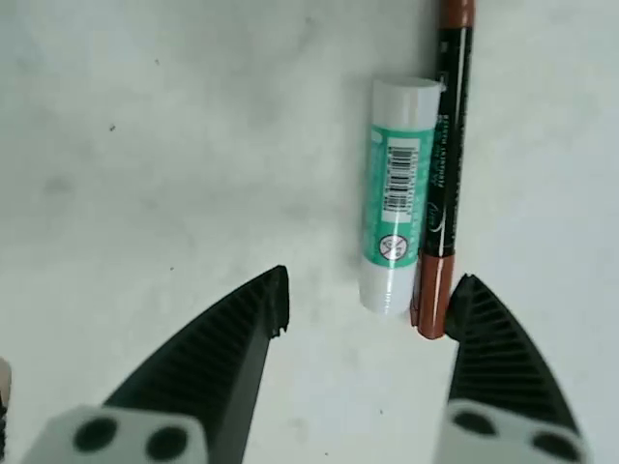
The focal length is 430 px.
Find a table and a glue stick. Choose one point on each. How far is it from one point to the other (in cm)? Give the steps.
Table: at (145, 145), depth ≈ 16.6 cm
Glue stick: at (395, 193), depth ≈ 16.1 cm
Difference in the image plane ≈ 9.6 cm
Depth difference = 16.6 - 16.1 = 0.5 cm
Straight-line distance = √(difference in the image plane² + depth difference²) = √(9.6² + 0.5²) = 9.6 cm
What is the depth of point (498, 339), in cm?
10.3
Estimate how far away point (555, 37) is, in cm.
15.3
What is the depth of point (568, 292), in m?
0.197
